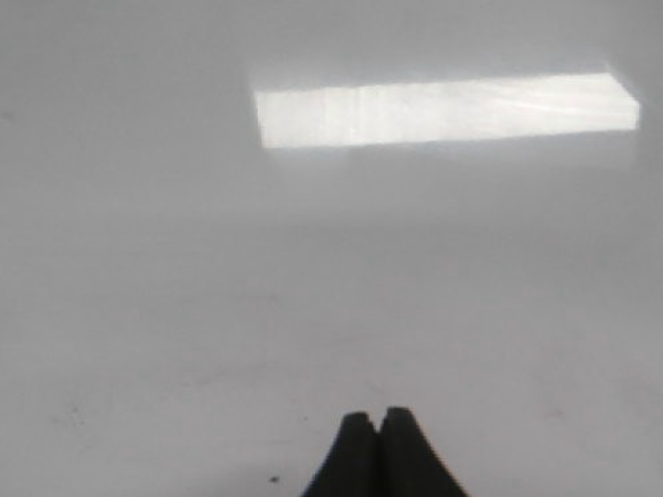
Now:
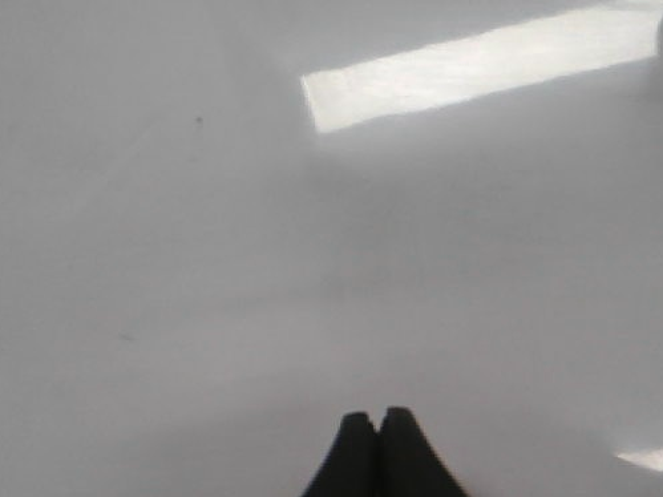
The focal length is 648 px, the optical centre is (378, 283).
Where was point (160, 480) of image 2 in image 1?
[16, 284]
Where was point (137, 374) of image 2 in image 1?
[13, 164]
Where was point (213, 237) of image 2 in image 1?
[130, 30]
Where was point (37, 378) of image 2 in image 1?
out of view
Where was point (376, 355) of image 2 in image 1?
[291, 178]
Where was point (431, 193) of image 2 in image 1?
[378, 20]
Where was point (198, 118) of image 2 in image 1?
out of view
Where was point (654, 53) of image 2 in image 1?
out of view
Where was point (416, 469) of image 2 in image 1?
on the gripper
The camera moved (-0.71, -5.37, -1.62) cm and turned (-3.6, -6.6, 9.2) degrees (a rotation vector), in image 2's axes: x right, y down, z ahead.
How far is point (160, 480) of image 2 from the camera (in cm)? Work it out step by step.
In image 1: (16, 284)
Lens distortion: small
Without the rotation = (16, 284) rotated by (3.6, 6.6, -9.2) degrees = (110, 293)
Parallax in y = 293 − 480 = -187 px
Pixels from centre = 293 − 283 = 10 px
Depth = (focal length × move down − pixels from centre × move ahead) ÷ parallax = (648 × (-5.37) − 10 × (-1.62)) ÷ (-187) = (-3479.76 − (-16.2)) ÷ (-187) = -3463.56 ÷ (-187) = 18.5 cm
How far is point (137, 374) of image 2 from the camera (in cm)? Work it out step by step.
In image 1: (13, 164)
Lens distortion: small
Without the rotation = (13, 164) rotated by (3.6, 6.6, -9.2) degrees = (86, 181)
Parallax in y = 181 − 374 = -193 px
Pixels from centre = 181 − 283 = -102 px
Depth = (focal length × move down − pixels from centre × move ahead) ÷ parallax = (648 × (-5.37) − (-102) × (-1.62)) ÷ (-193) = (-3479.76 − 165.24) ÷ (-193) = -3645 ÷ (-193) = 18.9 cm
